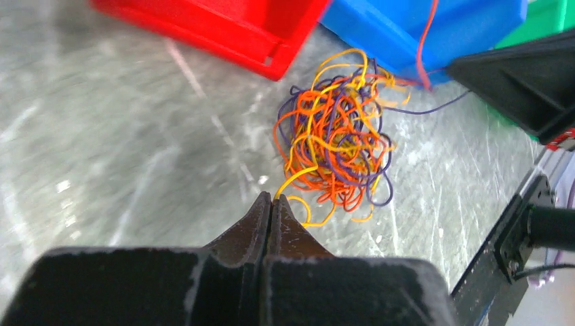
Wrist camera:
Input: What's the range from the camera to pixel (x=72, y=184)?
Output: About 16.9 centimeters.
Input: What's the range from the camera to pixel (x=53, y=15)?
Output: About 16.8 centimeters.
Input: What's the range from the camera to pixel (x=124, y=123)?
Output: About 18.4 centimeters.
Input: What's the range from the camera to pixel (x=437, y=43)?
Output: About 28.3 centimeters.
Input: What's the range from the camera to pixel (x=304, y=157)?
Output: About 23.2 centimeters.
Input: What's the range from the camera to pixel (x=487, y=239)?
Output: About 41.1 centimeters.
